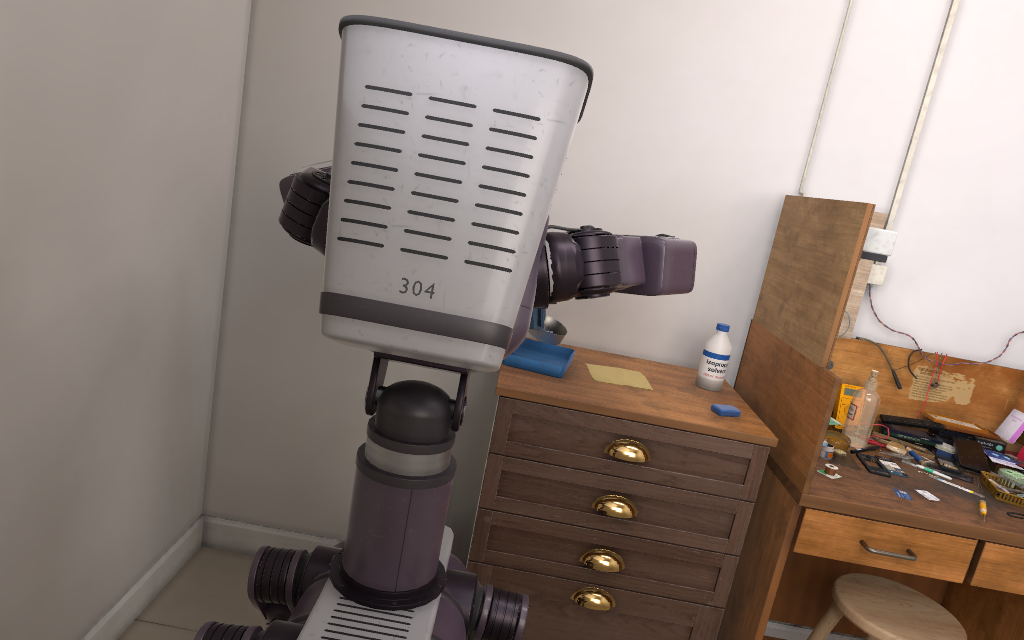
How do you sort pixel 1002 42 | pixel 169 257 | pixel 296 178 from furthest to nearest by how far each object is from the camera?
pixel 1002 42, pixel 169 257, pixel 296 178

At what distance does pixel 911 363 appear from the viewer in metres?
1.957

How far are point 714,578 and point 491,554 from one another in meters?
0.511

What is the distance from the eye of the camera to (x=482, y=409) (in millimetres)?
2058

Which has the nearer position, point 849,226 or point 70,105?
point 70,105

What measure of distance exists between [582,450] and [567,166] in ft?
2.587

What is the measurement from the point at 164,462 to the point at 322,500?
478 mm

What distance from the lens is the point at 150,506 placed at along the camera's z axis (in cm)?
181.4

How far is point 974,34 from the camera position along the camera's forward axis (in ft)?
5.900

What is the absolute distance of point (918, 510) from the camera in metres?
1.481

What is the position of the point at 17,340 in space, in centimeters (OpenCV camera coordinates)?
(-84.8, 3.5, 120.5)

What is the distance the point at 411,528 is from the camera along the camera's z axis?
109.5 cm

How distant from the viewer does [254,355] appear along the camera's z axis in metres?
2.050

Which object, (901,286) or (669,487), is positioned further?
(901,286)

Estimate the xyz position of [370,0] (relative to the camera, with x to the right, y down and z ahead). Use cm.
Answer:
(-37.0, -83.4, 183.6)

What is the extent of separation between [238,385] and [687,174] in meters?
1.418

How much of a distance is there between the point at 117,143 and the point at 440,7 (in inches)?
34.53

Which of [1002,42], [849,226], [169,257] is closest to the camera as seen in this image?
[849,226]

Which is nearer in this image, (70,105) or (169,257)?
(70,105)

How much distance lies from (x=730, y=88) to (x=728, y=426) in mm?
902

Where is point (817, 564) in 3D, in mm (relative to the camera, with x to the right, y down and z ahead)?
(908, 727, 2089)

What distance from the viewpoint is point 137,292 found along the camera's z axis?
1.558m

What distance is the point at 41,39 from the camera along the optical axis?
112.9 centimetres
